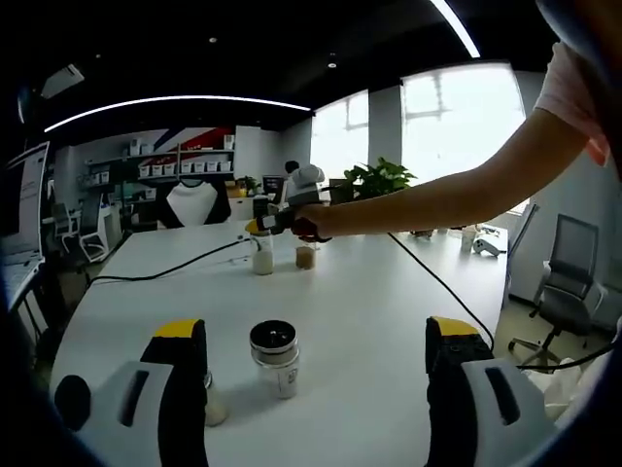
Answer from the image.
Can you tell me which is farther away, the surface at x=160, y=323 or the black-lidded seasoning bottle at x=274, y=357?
the surface at x=160, y=323
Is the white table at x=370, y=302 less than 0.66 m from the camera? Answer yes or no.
yes
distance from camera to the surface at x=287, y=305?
about 0.353 m
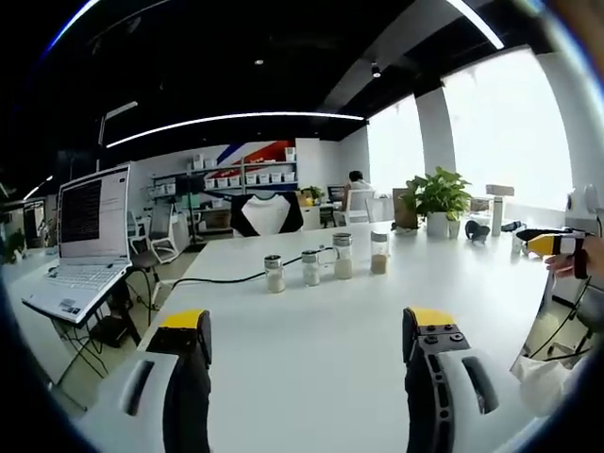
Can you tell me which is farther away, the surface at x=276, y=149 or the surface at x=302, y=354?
the surface at x=276, y=149
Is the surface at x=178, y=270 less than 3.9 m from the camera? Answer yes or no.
yes
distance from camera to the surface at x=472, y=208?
about 1.481 m
